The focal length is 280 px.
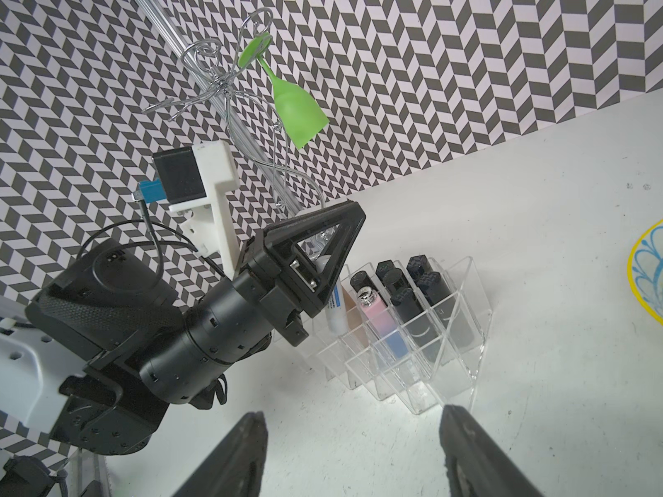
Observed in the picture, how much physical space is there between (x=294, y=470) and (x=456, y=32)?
591 millimetres

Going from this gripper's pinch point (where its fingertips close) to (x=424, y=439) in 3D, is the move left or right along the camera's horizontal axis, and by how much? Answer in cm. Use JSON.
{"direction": "right", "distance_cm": 6.5}

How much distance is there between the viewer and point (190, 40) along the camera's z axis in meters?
0.757

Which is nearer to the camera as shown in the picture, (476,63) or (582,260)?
(582,260)

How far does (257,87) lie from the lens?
2.389 ft

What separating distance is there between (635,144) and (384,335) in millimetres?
349

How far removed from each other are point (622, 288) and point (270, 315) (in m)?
0.267

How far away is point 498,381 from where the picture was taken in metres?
0.208

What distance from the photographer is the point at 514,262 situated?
28.0cm

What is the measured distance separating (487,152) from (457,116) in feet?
0.296

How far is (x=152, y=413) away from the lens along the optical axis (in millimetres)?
215

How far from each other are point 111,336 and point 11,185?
579 mm

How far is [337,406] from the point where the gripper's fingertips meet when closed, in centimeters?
20.2

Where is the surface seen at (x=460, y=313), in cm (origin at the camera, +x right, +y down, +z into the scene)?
(10.4, 4.9, 22.0)

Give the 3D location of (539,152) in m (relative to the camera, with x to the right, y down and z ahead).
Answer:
(0.294, -0.127, 0.392)

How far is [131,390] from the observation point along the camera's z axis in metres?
0.209

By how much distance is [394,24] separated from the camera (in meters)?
0.485

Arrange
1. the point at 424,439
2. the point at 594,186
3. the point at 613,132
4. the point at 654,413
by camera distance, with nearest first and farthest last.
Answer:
1. the point at 654,413
2. the point at 424,439
3. the point at 594,186
4. the point at 613,132

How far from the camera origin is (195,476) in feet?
0.215

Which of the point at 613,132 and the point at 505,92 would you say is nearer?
the point at 613,132

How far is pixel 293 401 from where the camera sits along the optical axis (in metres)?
0.307

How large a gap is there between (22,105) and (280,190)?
563 mm

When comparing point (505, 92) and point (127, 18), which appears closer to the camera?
point (505, 92)

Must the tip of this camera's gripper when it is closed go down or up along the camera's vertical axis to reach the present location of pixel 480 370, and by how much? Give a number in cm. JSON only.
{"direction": "down", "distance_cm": 3.8}

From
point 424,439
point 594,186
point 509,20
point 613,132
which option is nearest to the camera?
point 424,439

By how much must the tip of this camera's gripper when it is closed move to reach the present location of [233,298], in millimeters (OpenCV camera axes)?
(-76, -21, 104)

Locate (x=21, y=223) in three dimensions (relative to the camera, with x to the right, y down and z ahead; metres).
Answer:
(-0.578, -0.042, 0.532)
